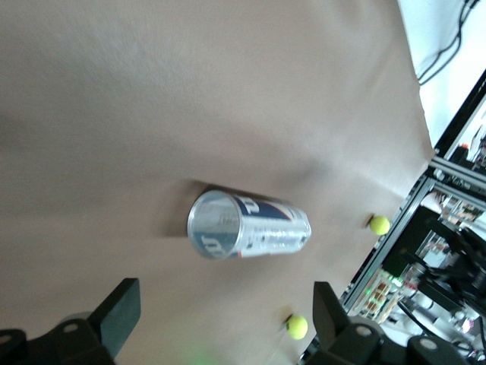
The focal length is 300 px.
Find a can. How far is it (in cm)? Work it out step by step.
Position in the image: (266, 227)
Edges: (243, 257), (255, 199)
Size in pixels = √((255 - 243)² + (257 - 199)²) = 59 px
Physical size ≈ 7.2 cm
Depth = focal length × physical size / size in pixels = 300 × 7.2 / 59 = 36.6 cm
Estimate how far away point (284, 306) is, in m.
0.820
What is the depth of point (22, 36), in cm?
17.3
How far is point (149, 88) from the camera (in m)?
0.242
